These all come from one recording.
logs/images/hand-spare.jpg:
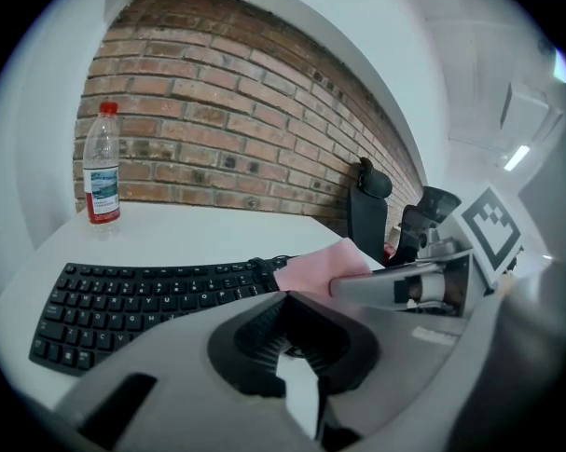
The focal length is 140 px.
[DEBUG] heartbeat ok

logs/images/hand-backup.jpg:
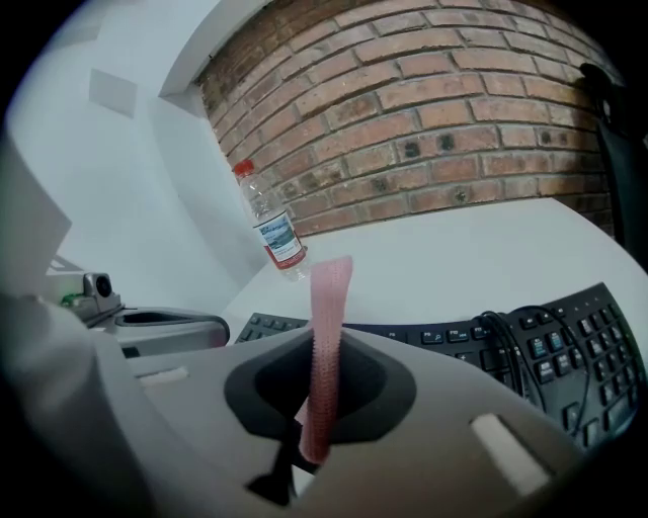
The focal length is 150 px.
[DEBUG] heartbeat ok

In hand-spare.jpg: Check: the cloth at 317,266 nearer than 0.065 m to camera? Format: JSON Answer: {"result": false}
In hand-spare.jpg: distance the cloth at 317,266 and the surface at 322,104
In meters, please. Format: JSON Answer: {"result_m": 0.595}
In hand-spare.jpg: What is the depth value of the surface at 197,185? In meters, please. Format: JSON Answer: {"result_m": 0.373}
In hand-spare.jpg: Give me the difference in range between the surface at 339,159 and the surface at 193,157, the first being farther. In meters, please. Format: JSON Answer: {"result_m": 0.258}
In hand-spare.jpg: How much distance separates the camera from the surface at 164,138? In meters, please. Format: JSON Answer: {"result_m": 0.270}
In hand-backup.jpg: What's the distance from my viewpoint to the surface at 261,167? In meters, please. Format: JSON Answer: {"result_m": 0.402}
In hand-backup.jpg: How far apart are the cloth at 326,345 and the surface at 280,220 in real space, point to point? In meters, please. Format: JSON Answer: {"result_m": 0.206}
